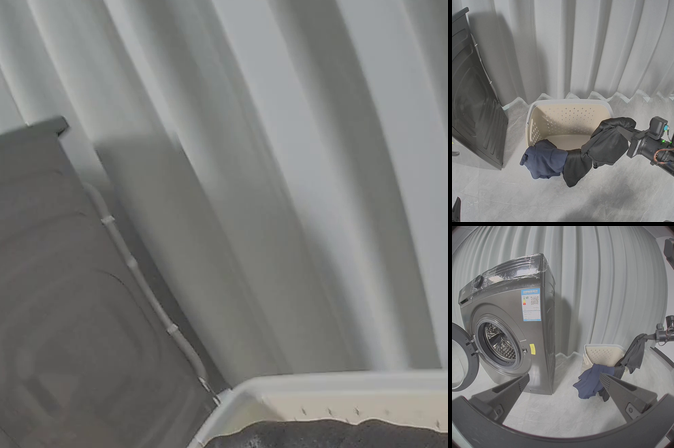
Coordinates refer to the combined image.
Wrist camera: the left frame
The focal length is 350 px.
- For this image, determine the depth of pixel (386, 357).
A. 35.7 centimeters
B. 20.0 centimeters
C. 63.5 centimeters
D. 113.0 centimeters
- C
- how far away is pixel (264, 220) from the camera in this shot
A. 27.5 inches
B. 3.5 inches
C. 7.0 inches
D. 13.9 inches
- A
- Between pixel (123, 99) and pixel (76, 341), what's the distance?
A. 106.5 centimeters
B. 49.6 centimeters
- B
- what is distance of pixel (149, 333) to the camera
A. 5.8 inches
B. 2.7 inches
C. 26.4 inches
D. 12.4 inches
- C
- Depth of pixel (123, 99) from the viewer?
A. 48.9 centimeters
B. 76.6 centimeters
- B
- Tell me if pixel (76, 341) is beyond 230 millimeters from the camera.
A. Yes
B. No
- A
